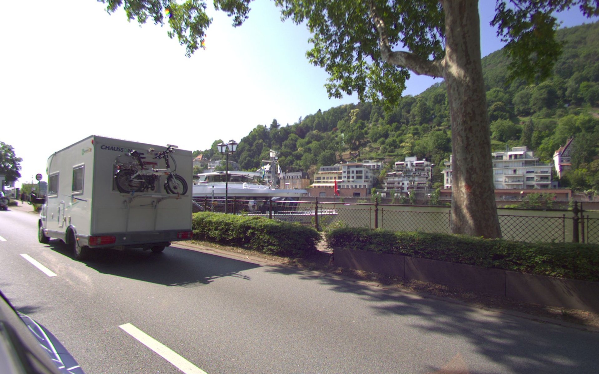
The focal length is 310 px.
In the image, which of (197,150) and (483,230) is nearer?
(483,230)

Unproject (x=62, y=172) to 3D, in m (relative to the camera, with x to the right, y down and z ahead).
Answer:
(-5.63, -0.32, 7.54)

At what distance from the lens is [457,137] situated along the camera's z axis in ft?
21.0

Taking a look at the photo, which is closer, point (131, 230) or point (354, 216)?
point (131, 230)

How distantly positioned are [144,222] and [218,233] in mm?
3027

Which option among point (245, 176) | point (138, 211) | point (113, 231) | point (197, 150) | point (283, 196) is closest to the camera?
point (113, 231)

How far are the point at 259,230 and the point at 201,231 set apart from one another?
4.86ft

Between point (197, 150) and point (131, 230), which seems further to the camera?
point (197, 150)

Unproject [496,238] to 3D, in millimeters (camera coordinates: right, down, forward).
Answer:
(3176, 804, 4898)

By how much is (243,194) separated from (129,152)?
23998 millimetres

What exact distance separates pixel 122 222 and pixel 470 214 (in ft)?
22.2

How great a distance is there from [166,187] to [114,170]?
0.95 metres

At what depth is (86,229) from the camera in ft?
20.0

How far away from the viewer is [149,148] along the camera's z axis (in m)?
6.27

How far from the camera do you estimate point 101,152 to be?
576 cm

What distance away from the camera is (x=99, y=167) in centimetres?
582

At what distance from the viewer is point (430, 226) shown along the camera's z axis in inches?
360

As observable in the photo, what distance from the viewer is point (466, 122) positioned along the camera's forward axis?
6245mm

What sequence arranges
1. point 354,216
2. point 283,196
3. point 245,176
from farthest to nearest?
point 245,176 > point 283,196 > point 354,216

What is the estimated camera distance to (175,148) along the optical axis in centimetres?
671

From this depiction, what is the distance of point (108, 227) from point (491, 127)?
7458mm

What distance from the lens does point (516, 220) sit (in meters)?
7.81

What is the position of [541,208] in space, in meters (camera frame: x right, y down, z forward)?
(5.97, 0.54, 7.54)
